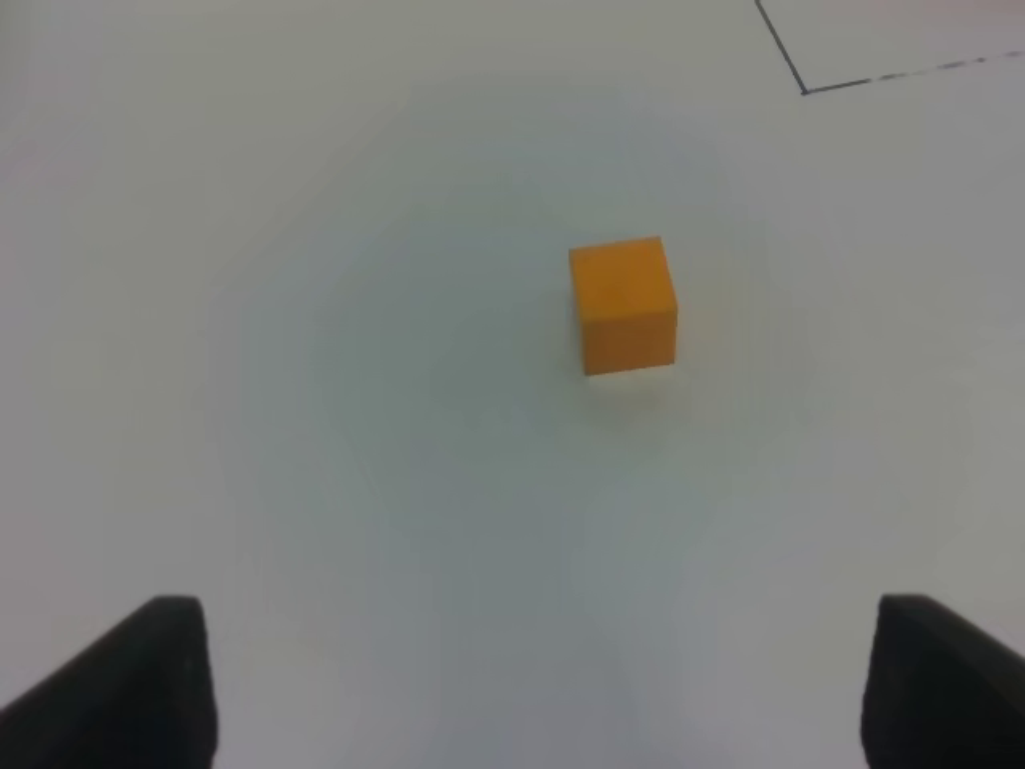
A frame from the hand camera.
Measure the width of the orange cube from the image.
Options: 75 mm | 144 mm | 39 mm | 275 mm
39 mm
